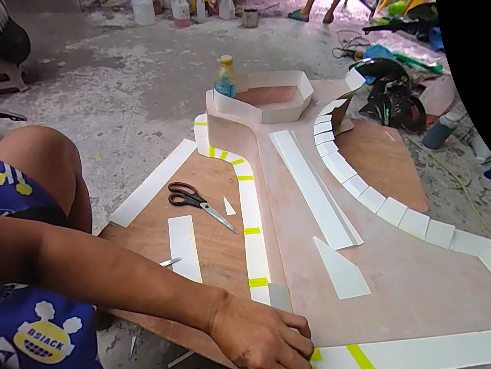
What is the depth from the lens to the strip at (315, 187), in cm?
54.2
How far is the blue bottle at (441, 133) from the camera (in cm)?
127.4
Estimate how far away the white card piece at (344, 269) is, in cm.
41.8
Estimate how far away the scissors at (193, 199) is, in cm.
63.6
